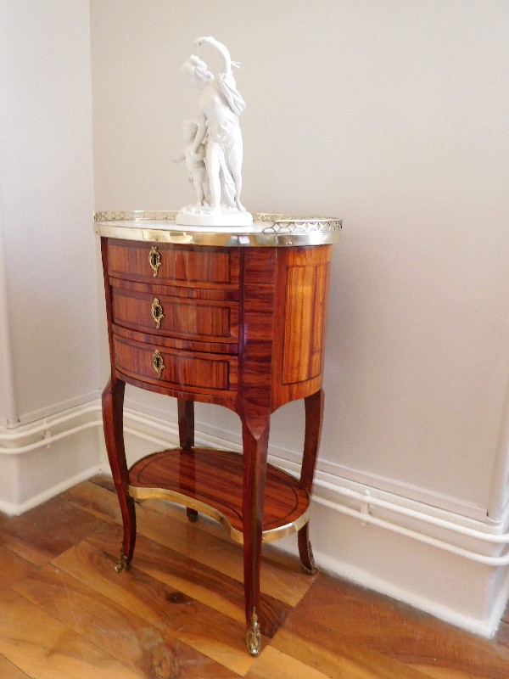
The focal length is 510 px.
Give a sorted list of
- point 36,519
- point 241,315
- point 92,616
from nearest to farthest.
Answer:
1. point 241,315
2. point 92,616
3. point 36,519

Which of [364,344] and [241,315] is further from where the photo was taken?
[364,344]

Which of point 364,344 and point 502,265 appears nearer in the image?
point 502,265

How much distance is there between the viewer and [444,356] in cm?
127

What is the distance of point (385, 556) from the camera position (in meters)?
1.40

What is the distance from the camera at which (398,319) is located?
1.32 meters

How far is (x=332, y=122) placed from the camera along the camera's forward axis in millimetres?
1319

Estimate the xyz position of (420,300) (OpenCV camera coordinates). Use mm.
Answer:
(412, -96, 1277)

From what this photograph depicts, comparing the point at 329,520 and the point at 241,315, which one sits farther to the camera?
the point at 329,520

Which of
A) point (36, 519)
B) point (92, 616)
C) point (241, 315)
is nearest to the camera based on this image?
point (241, 315)

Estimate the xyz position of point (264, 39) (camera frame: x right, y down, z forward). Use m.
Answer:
(0.03, -0.81, 1.38)

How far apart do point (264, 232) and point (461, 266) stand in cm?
51

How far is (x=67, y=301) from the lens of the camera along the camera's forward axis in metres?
1.81

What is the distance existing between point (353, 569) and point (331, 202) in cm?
102

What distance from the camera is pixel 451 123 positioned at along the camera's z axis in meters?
1.17

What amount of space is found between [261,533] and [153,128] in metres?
1.26

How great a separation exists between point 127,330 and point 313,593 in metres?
0.86

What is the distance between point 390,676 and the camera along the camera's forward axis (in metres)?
1.15

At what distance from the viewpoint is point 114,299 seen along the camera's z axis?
123 cm

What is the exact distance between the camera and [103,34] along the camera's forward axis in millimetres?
1694

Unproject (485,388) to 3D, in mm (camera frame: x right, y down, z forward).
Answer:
(550, 116, 1223)

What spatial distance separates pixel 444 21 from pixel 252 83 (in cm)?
51

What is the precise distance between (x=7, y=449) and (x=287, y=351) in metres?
1.09
